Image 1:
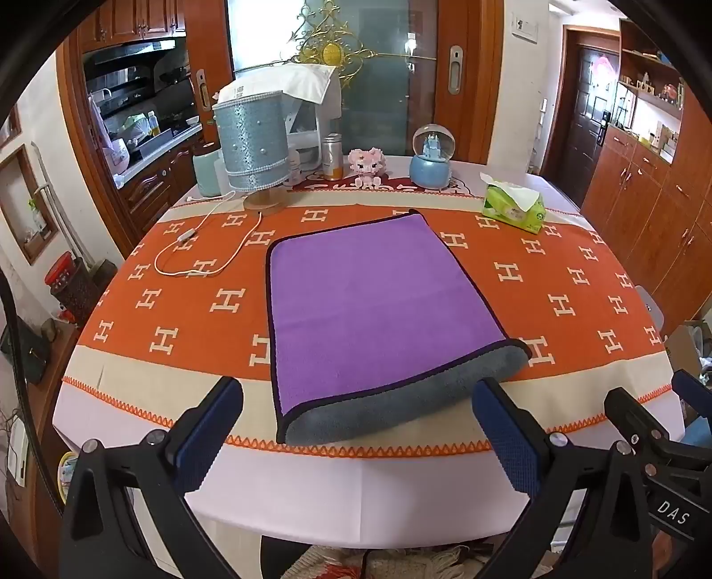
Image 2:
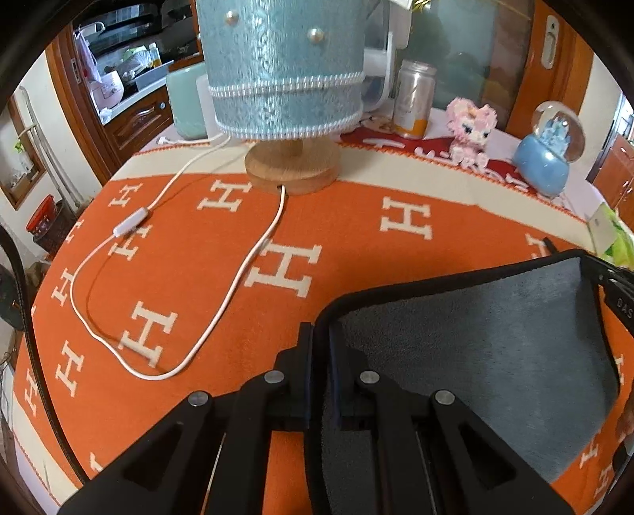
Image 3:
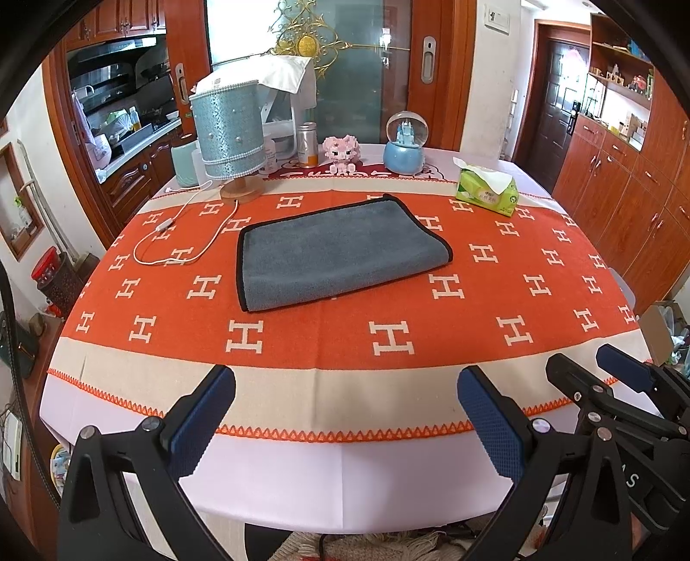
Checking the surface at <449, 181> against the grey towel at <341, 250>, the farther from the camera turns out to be the surface at <449, 181>.
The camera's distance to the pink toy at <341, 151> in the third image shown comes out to 55 centimeters.
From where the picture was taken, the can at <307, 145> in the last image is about 56 centimeters away.
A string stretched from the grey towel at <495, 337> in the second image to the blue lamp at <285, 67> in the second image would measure 22 centimeters.
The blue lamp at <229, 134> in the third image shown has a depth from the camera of 38 centimeters.
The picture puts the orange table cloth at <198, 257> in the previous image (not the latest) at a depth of 18 centimeters.
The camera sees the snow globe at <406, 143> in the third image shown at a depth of 53 centimeters.
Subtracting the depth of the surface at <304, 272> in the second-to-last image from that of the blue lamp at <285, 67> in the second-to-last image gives -6 centimeters.
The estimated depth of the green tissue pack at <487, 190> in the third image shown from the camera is 45 centimeters.
